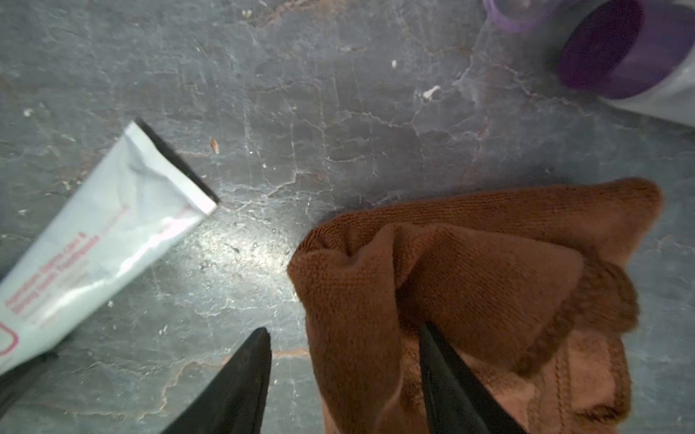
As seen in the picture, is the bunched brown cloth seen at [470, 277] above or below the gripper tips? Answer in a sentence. The bunched brown cloth seen at [470, 277] appears above the gripper tips in the picture.
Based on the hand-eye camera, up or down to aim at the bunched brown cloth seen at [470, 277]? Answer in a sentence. Move the hand up.
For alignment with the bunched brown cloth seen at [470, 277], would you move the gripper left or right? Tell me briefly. Looks like right.
